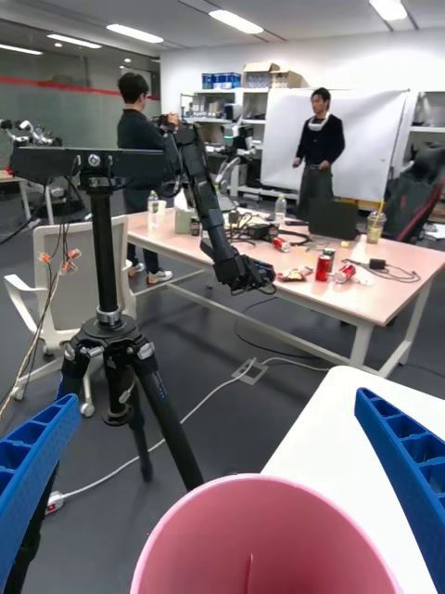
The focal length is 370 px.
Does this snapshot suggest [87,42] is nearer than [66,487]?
No

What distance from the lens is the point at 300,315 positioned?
2.858 m

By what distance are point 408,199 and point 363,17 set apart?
4.145 metres

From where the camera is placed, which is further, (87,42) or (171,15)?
(87,42)

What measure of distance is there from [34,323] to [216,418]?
3.169ft

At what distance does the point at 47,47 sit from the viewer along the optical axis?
5859mm

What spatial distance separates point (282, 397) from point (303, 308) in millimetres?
1160

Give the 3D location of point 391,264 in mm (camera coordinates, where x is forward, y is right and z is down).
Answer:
(1742, 821, -163)

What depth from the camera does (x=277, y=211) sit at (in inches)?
88.99

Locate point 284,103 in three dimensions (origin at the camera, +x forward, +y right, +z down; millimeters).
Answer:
(5820, 1018, -3143)

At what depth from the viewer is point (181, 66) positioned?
689.6 centimetres

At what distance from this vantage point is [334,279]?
1.522 meters

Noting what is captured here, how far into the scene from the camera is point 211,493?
27.7 centimetres

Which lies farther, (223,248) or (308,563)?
(223,248)

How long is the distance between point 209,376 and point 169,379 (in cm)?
23.4

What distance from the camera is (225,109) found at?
628.3 cm

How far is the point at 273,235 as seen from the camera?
1.989 meters

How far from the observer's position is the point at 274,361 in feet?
7.363

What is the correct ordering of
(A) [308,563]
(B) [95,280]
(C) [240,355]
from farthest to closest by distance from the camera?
1. (C) [240,355]
2. (B) [95,280]
3. (A) [308,563]

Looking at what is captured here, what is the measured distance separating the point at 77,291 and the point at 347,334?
1839 millimetres

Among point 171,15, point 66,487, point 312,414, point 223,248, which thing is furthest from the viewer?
point 171,15

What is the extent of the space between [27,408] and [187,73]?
23.113 feet

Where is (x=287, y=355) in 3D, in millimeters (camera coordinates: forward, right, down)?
(2299, 423, 354)
